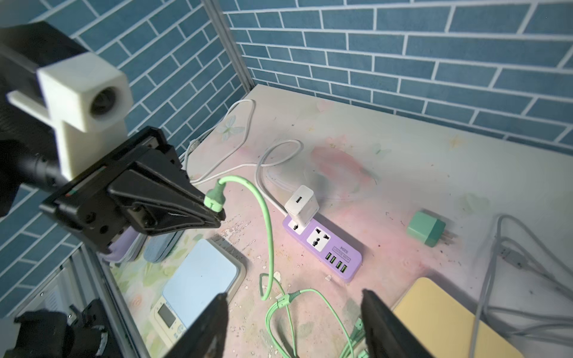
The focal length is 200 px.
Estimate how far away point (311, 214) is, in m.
0.391
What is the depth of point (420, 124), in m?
0.485
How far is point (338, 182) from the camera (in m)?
0.463
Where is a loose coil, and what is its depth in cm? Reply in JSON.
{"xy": [283, 301], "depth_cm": 36.0}
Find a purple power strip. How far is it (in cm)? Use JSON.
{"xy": [322, 245], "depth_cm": 36.8}
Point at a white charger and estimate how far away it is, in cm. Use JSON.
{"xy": [303, 204], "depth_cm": 35.8}
